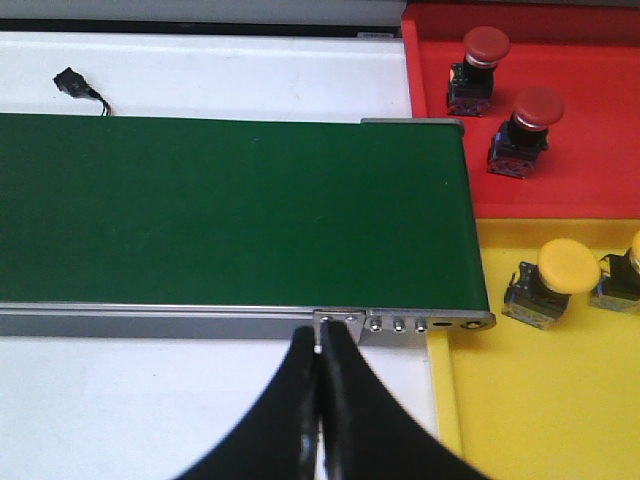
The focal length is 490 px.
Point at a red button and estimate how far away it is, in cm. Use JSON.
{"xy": [487, 44], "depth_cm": 40.5}
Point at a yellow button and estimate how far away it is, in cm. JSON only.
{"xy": [567, 265], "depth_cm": 30.9}
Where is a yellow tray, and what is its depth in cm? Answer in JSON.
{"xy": [536, 404], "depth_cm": 33.7}
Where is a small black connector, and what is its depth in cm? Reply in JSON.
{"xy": [70, 82], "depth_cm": 46.7}
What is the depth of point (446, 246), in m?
0.323
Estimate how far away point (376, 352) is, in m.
0.355
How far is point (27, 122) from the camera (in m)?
0.366
